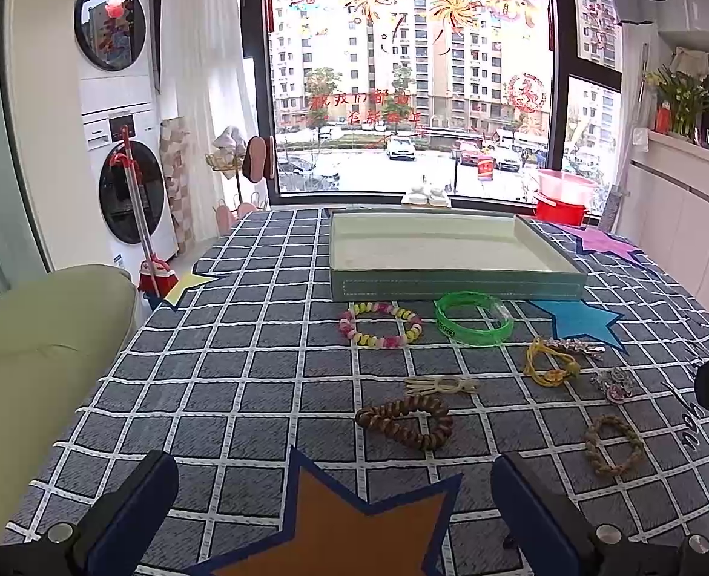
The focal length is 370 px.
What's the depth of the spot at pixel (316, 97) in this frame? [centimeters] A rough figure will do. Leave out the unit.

200

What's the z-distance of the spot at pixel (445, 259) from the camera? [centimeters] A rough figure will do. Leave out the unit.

46

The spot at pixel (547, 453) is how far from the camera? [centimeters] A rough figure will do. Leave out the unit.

20

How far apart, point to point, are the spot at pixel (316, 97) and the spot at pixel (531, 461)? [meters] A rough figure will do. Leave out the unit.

2.21

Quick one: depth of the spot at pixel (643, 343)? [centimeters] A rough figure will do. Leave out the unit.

31

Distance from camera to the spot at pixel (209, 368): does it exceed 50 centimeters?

no

